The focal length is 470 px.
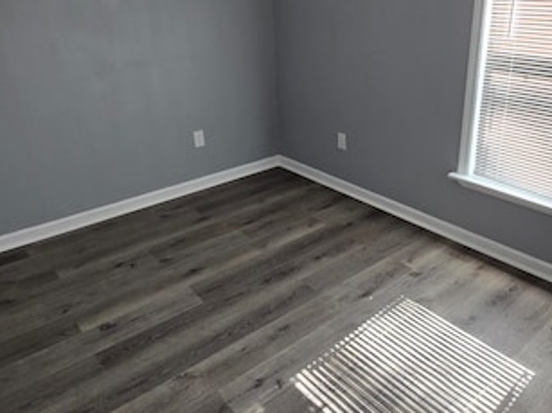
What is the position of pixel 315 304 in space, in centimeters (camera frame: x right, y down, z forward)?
(21, 47, 232)

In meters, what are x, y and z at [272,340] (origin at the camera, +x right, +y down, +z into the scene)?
(0.00, 0.58, 2.12)

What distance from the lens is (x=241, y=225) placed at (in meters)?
3.10

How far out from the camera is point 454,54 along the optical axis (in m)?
2.41

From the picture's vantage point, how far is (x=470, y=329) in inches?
81.9

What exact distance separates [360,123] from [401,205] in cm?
63

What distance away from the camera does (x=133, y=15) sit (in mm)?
2970

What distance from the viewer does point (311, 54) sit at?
3331mm

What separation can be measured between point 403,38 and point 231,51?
4.41ft

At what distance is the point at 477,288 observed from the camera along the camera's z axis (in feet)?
7.65

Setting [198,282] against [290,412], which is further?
[198,282]

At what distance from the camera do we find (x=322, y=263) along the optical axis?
264 centimetres

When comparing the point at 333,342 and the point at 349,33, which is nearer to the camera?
the point at 333,342

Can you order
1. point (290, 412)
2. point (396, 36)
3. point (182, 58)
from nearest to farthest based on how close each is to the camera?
point (290, 412)
point (396, 36)
point (182, 58)

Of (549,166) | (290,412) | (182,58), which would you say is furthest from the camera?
(182,58)

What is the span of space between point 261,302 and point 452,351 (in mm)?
914

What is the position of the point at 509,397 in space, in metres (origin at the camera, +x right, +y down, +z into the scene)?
(0.90, 0.72, 1.74)

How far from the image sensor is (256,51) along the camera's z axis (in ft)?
11.7

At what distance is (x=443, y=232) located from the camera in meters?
2.83

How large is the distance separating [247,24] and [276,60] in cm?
38

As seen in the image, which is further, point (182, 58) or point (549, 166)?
point (182, 58)

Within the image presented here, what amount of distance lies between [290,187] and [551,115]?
1.96 meters

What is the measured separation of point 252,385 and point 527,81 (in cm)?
189
